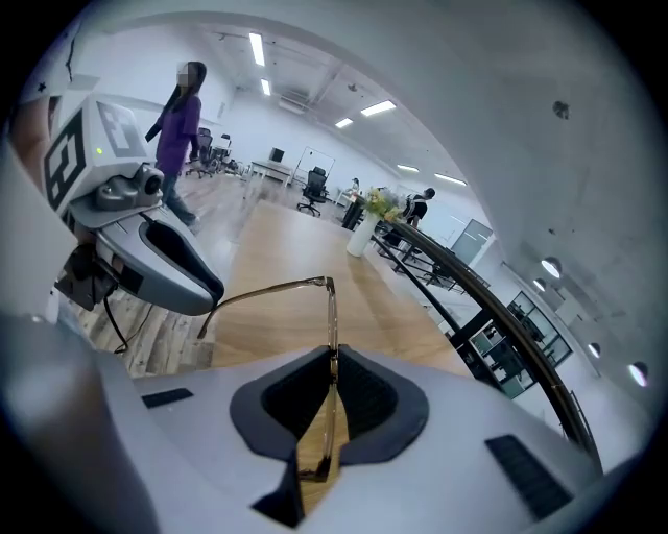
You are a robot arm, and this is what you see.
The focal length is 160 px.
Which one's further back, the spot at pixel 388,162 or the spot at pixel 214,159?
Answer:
The spot at pixel 388,162 is the farther one.
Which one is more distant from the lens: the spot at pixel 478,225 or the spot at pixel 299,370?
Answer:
That's the spot at pixel 478,225.
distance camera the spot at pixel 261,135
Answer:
Somewhere near 4.29 m.
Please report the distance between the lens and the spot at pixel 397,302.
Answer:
It's 0.63 m away.
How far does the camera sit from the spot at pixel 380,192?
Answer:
Close to 0.68 m.
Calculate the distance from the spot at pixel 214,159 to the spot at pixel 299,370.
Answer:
Around 5.69 m, point to point.
